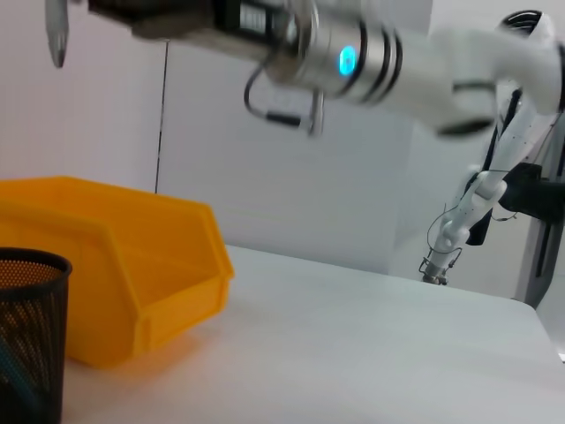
(1) Need depth of the spot at pixel (x=508, y=217) from the camera. Use a full sentence.
Solution: The spot at pixel (x=508, y=217) has a depth from the camera of 222.1cm.
(2) Taking 50cm as the threshold, is the spot at pixel (x=348, y=111) beyond it from the camera?
Solution: yes
(3) Can you tell how far the spot at pixel (x=100, y=112) is from the camera? Use a full sentence.
Solution: Judging by eye, the spot at pixel (x=100, y=112) is 72.5cm from the camera.
(4) the depth at the spot at pixel (x=523, y=160)? Use a full sentence.
Solution: The distance between the lens and the spot at pixel (x=523, y=160) is 188.2cm.
(5) What is the depth value of the spot at pixel (x=111, y=244)? Use a full sentence.
Solution: In camera coordinates, the spot at pixel (x=111, y=244) has a depth of 38.3cm.
(6) So which is further, the spot at pixel (x=558, y=326) or the spot at pixel (x=215, y=261)? Use a full sentence.
Solution: Of the spot at pixel (x=558, y=326) and the spot at pixel (x=215, y=261), the camera is farther from the spot at pixel (x=558, y=326).
